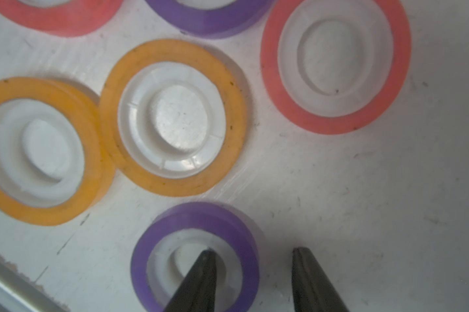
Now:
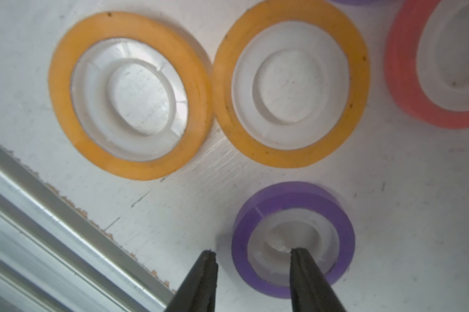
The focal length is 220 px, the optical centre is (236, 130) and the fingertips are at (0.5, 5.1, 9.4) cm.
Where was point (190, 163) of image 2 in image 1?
[102, 203]
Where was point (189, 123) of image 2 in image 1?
[86, 165]
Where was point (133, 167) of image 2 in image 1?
[46, 214]
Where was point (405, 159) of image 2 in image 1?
[312, 171]
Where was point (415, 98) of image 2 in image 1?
[291, 111]
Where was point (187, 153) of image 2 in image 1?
[91, 193]
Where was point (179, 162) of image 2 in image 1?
[85, 202]
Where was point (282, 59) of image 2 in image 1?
[170, 94]
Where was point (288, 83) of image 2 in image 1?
[180, 115]
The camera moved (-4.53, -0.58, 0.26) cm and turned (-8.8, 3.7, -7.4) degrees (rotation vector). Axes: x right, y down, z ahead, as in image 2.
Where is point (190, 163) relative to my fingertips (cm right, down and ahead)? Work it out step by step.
In image 1: (102, 203)
Lens distortion: small
With the camera's turn undone = (102, 203) rotated by (8.8, -3.7, 7.4) degrees = (80, 151)
Shift in x = 80 − 190 = -110 px
Pixels from centre = 80 − 236 = -156 px
Depth = (focal length × move right − pixels from centre × move ahead) / shift = (220 × (-4.53) − (-156) × 0.26) / (-110) = (-996.6 − (-40.56)) / (-110) = -956.04 / (-110) = 8.7 cm
Right of the camera = (x − centre x) × depth / focal length = (190 − 236) × 8.7 / 220 = -1.8 cm
Down from the camera = (y − centre y) × depth / focal length = (163 − 130) × 8.7 / 220 = 1.3 cm
Offset = (right, down, depth) − fingertips = (-1.8, 1.3, 8.7) − (0.5, 5.1, 9.4) = (-2.3, -3.8, -0.7) cm
Between the fingers? no
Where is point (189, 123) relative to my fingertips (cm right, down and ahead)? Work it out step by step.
In image 1: (86, 165)
Lens distortion: small
With the camera's turn undone = (86, 165) rotated by (8.8, -3.7, 7.4) degrees = (64, 111)
Shift in x = 64 − 189 = -125 px
Pixels from centre = 64 − 236 = -172 px
Depth = (focal length × move right − pixels from centre × move ahead) / shift = (220 × (-4.53) − (-172) × 0.26) / (-125) = (-996.6 − (-44.72)) / (-125) = -951.88 / (-125) = 7.6 cm
Right of the camera = (x − centre x) × depth / focal length = (189 − 236) × 7.6 / 220 = -1.6 cm
Down from the camera = (y − centre y) × depth / focal length = (123 − 130) × 7.6 / 220 = -0.2 cm
Offset = (right, down, depth) − fingertips = (-1.6, -0.2, 7.6) − (0.5, 5.1, 9.4) = (-2.1, -5.3, -1.8) cm
Between the fingers? no
